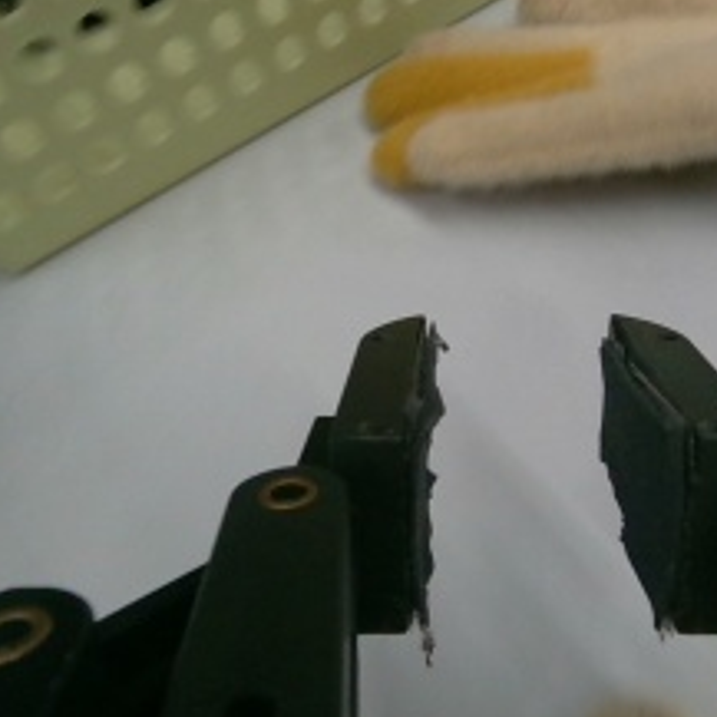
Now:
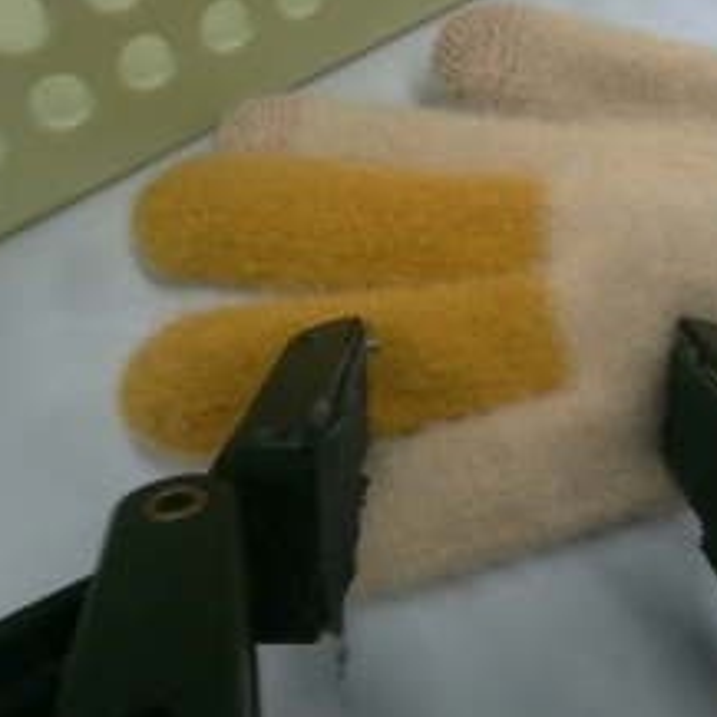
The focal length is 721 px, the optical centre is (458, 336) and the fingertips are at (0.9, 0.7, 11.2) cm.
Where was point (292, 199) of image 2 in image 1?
[452, 70]
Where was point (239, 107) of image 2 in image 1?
[415, 37]
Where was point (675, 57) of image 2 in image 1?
out of view
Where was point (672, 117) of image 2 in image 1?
[666, 17]
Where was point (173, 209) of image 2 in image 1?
[385, 84]
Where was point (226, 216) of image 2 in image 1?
[415, 84]
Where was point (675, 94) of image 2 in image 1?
[666, 4]
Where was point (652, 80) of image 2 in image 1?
out of view
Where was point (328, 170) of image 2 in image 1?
[470, 56]
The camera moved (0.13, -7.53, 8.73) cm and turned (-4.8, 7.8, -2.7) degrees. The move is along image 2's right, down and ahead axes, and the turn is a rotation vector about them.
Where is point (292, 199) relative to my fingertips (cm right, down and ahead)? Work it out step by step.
Match in image 1: (452, 70)
Lens distortion: small
Without the rotation = (452, 70) rotated by (4.8, -7.8, 2.7) degrees = (366, -6)
Parallax in y = -6 - 199 = -205 px
Pixels from centre = -6 - 336 = -342 px
Depth = (focal length * move down - pixels from centre * move ahead) / parallax = (721 * (-7.53) - (-342) * 8.73) / (-205) = (-5429.13 - (-2985.66)) / (-205) = -2443.47 / (-205) = 11.9 cm
Right of the camera = (x - centre x) * depth / focal length = (292 - 458) * 11.9 / 721 = -2.7 cm
Down from the camera = (y - centre y) * depth / focal length = (199 - 336) * 11.9 / 721 = -2.3 cm
From the fingertips = (right, down, depth) - fingertips = (-2.7, -2.3, 11.9) - (0.9, 0.7, 11.2) = (-3.6, -3.0, 0.7) cm
Is that point where the fingertips would close? no
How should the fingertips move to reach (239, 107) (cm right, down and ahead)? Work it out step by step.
Match in image 1: (415, 37)
Lens distortion: small
Without the rotation = (415, 37) rotated by (4.8, -7.8, 2.7) degrees = (328, -47)
Parallax in y = -47 - 107 = -154 px
Pixels from centre = -47 - 336 = -383 px
Depth = (focal length * move down - pixels from centre * move ahead) / parallax = (721 * (-7.53) - (-383) * 8.73) / (-154) = (-5429.13 - (-3343.59)) / (-154) = -2085.54 / (-154) = 13.5 cm
Right of the camera = (x - centre x) * depth / focal length = (239 - 458) * 13.5 / 721 = -4.1 cm
Down from the camera = (y - centre y) * depth / focal length = (107 - 336) * 13.5 / 721 = -4.3 cm
From the fingertips = (right, down, depth) - fingertips = (-4.1, -4.3, 13.5) - (0.9, 0.7, 11.2) = (-5.0, -5.0, 2.3) cm
Is that point where the fingertips would close? no
